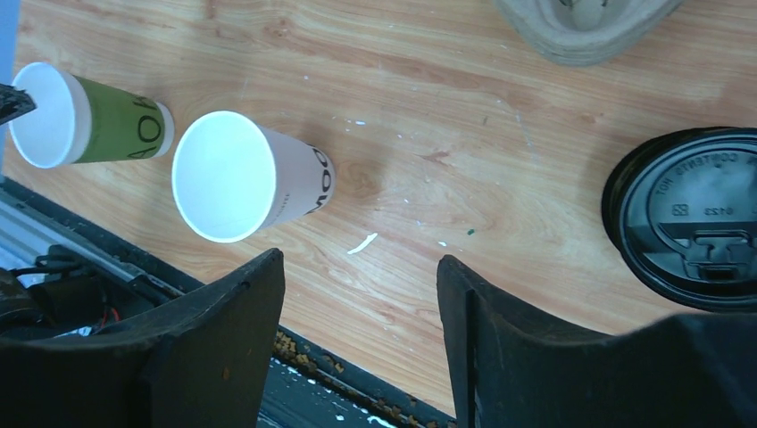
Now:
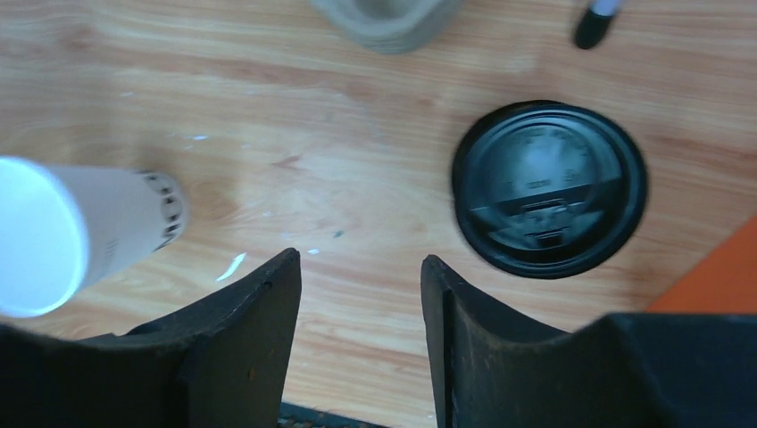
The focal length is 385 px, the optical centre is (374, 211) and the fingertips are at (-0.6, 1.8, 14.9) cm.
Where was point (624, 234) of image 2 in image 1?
out of view
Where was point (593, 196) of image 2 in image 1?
out of view
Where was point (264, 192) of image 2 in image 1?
[408, 180]
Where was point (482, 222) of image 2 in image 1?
[640, 242]
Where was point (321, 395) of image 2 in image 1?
[420, 383]
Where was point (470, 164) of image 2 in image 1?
[639, 180]
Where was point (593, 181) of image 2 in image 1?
out of view
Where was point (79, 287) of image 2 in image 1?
[259, 227]
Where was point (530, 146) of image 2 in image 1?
[716, 171]
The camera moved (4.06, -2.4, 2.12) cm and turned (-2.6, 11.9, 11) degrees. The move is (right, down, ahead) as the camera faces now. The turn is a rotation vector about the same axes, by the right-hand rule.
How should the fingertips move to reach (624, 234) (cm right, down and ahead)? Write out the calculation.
Match in image 1: out of view, so can't triangulate
Estimated depth ~ 19.5 cm
Right of the camera = (x - centre x) * depth / focal length = (624 - 374) * 19.5 / 385 = 12.7 cm
Down from the camera = (y - centre y) * depth / focal length = (234 - 211) * 19.5 / 385 = 1.2 cm
From the fingertips = (right, down, depth) - fingertips = (12.7, 1.2, 19.5) - (-0.6, 1.8, 14.9) = (13.3, -0.6, 4.6) cm
Is that point where the fingertips would close? no
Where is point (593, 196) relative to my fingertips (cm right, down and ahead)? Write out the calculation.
Match in image 1: out of view, so can't triangulate
Estimated depth ~ 19.9 cm
Right of the camera = (x - centre x) * depth / focal length = (593 - 374) * 19.9 / 385 = 11.3 cm
Down from the camera = (y - centre y) * depth / focal length = (196 - 211) * 19.9 / 385 = -0.8 cm
From the fingertips = (right, down, depth) - fingertips = (11.3, -0.8, 19.9) - (-0.6, 1.8, 14.9) = (11.9, -2.6, 5.0) cm
Is that point where the fingertips would close? no
